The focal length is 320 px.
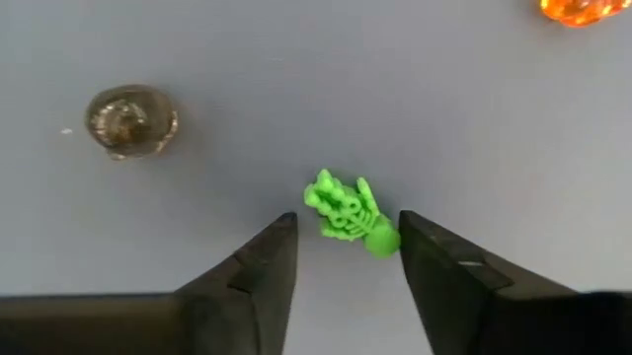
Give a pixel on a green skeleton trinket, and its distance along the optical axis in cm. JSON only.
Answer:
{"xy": [348, 214], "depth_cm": 9.7}

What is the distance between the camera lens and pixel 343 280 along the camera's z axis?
118 millimetres

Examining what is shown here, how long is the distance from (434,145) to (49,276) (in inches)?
5.18

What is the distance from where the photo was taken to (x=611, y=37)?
3.67 inches

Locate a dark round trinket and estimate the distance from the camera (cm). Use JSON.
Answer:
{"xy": [132, 119], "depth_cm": 8.1}

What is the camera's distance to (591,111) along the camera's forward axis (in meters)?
0.10

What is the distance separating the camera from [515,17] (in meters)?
0.09

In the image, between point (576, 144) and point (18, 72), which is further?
point (576, 144)

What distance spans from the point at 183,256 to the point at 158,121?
0.155ft

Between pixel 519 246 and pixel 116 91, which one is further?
pixel 519 246

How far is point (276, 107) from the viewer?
9.0 cm

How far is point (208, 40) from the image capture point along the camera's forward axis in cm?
8.2

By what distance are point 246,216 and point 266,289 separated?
0.04 metres

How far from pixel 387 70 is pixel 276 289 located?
6.5 centimetres

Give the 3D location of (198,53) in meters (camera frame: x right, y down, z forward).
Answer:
(-0.030, -0.032, 0.083)

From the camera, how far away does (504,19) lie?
0.09 meters

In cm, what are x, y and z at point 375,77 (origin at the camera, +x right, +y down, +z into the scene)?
(1.7, -2.8, 9.0)

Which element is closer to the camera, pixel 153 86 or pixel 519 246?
pixel 153 86

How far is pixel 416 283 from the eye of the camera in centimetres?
8.9
